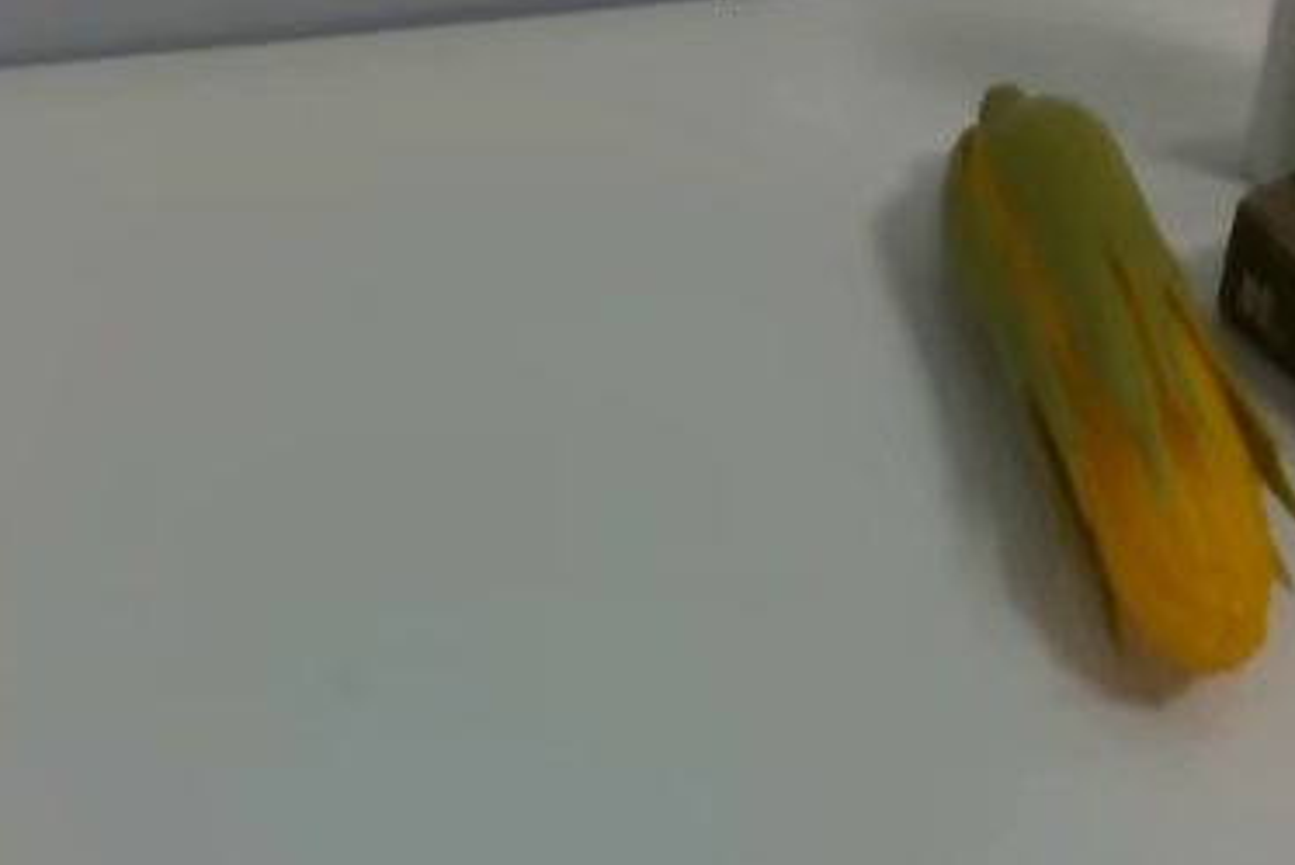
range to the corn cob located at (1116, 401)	50.9 centimetres.
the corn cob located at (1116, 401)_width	4.7 centimetres.
